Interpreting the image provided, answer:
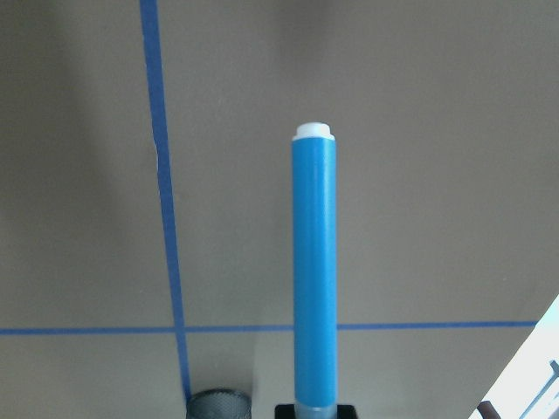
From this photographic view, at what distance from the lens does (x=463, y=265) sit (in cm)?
40.1

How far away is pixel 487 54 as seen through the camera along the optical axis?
0.27 meters

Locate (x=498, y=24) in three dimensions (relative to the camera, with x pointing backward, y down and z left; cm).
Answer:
(-26.2, -12.0, -14.3)

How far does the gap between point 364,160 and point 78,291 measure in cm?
28.8

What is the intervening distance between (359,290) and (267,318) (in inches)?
3.96

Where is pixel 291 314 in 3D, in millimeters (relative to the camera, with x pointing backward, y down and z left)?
(-423, 112, -12)

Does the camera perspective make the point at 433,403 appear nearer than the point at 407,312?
No

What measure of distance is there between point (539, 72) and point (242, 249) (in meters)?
0.27

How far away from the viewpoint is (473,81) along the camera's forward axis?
28.5cm

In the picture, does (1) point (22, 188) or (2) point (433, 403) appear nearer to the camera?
(1) point (22, 188)

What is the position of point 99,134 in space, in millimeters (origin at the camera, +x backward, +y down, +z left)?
(-287, -52, 129)

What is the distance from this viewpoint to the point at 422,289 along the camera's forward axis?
1.371ft

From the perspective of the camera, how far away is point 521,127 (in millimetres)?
310

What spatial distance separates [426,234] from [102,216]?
28.4 centimetres

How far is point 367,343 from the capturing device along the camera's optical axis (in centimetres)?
46.9

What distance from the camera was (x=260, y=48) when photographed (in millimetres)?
260

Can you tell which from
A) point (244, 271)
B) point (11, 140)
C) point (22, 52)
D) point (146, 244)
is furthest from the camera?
point (244, 271)

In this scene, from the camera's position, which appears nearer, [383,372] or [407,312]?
[407,312]

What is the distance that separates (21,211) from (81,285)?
0.09 meters

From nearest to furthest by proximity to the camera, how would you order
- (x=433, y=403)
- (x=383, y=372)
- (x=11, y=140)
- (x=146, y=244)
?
(x=11, y=140), (x=146, y=244), (x=383, y=372), (x=433, y=403)

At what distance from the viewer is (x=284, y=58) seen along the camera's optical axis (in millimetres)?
265

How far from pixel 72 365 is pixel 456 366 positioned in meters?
0.46

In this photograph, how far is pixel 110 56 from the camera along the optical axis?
25.5 cm
